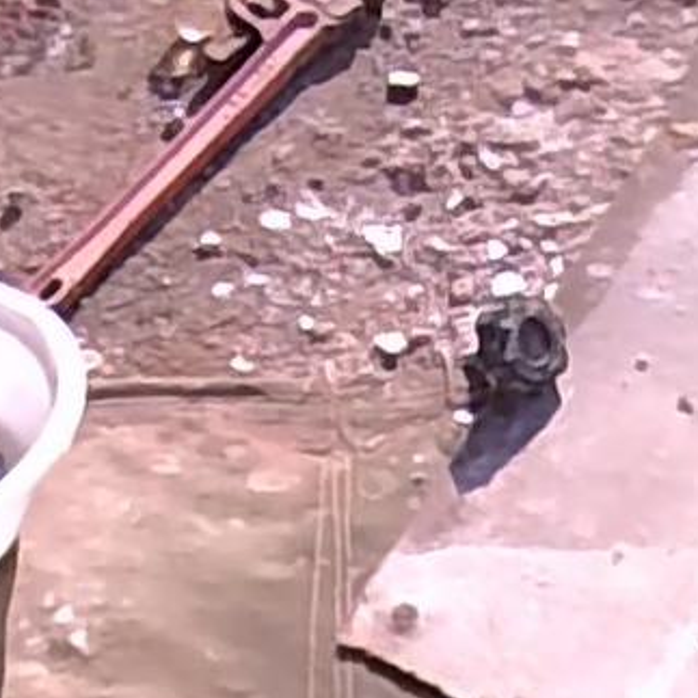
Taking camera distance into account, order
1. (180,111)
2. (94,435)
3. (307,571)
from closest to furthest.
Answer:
1. (307,571)
2. (94,435)
3. (180,111)

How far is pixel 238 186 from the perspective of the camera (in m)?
0.99

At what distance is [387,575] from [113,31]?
0.54 meters

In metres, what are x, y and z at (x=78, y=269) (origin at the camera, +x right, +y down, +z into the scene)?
(-0.174, -0.052, 0.947)

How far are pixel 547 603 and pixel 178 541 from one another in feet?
0.65

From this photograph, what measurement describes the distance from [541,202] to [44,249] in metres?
0.33

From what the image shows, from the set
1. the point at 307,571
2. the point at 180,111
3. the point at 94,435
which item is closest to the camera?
the point at 307,571

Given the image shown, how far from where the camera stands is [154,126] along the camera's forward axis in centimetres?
103.4

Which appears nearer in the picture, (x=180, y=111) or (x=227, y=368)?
(x=227, y=368)

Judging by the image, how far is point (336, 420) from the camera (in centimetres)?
85.0

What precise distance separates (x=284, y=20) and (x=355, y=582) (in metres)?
0.47

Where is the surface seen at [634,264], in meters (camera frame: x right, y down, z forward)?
(0.173, -0.051, 0.892)

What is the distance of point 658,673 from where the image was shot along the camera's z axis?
0.71 m

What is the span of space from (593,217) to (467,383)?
15.3cm

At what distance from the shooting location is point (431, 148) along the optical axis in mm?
992

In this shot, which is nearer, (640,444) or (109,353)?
(640,444)

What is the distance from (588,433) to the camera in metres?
0.81

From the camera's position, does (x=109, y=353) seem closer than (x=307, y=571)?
No

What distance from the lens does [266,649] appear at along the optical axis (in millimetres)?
740

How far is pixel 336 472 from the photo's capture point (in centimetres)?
81.9

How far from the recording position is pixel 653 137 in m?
0.97

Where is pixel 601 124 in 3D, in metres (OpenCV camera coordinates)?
(0.170, -0.151, 0.981)

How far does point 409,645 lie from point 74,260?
14.24 inches
